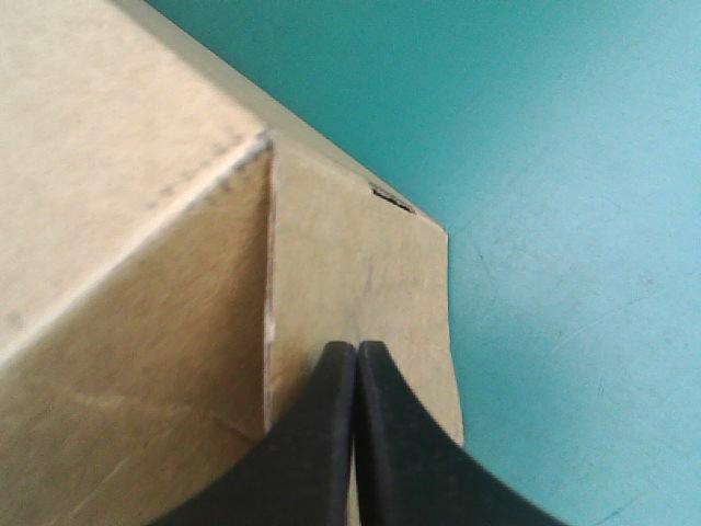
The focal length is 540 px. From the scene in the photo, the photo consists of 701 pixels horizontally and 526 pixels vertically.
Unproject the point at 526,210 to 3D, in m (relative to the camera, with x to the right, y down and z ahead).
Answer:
(0.087, -0.013, 0.266)

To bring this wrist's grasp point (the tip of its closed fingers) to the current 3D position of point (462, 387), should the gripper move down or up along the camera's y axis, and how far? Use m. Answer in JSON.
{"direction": "down", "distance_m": 0.041}

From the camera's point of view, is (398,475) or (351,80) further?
(351,80)

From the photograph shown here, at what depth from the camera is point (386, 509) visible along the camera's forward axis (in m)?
0.06

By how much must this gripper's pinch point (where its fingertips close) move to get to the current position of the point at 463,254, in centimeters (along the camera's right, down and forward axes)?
(5.6, -2.3, 15.0)

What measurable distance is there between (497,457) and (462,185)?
0.13 metres

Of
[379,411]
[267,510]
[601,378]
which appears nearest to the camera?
[267,510]

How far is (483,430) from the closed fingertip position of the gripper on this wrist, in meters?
0.16

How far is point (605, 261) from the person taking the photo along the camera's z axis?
25.3 cm

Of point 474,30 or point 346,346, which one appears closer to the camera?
point 346,346

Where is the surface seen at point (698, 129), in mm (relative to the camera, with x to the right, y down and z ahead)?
(156, -48, 245)

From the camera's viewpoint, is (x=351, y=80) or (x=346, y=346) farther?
(x=351, y=80)

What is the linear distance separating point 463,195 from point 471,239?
23mm

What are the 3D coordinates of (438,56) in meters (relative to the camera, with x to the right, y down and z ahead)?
(0.047, -0.095, 0.286)

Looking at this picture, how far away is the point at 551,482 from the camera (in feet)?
0.81

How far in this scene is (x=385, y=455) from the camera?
76 mm

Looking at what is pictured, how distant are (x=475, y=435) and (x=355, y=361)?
18.0 cm

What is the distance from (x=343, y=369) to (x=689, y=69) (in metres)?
0.24

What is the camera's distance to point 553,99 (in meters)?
0.27

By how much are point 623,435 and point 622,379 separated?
2.4cm

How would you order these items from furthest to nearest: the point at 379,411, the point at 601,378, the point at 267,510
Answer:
1. the point at 601,378
2. the point at 379,411
3. the point at 267,510

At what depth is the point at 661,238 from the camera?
0.25 meters

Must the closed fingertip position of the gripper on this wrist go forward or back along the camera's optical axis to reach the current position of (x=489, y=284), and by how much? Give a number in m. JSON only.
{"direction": "forward", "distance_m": 0.146}

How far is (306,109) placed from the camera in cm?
30.6

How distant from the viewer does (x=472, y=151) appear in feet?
0.91

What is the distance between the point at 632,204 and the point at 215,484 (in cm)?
23.9

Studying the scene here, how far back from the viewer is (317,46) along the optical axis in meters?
0.31
